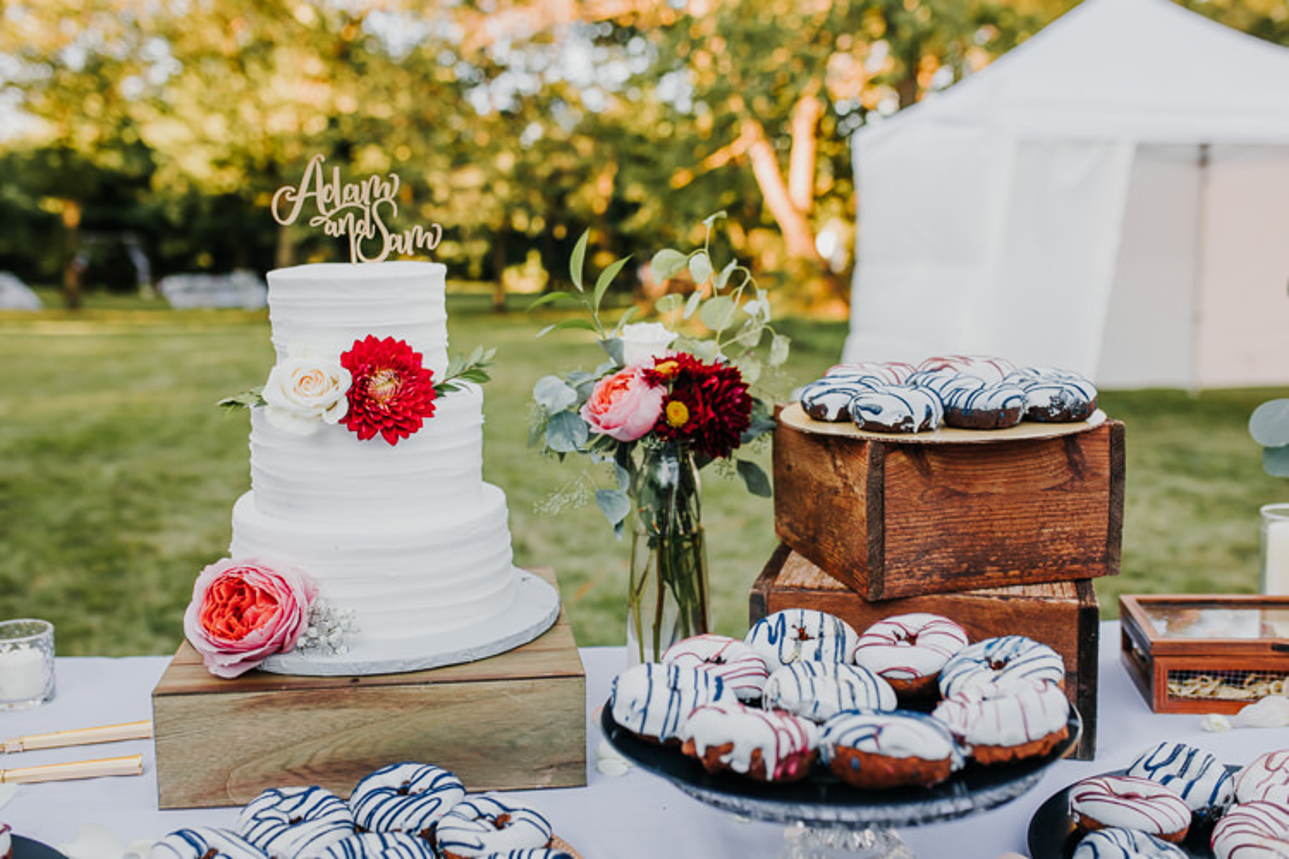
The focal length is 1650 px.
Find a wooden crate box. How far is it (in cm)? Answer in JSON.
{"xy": [373, 724], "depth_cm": 129.6}
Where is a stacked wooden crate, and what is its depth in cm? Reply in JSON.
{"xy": [951, 533], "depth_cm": 136.9}
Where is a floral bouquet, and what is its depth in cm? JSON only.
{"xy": [664, 423], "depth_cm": 133.6}
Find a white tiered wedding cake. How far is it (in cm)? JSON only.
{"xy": [382, 488], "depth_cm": 135.5}
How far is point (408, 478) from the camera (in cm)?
136.1
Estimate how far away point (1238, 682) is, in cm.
141.4
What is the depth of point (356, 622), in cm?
134.3
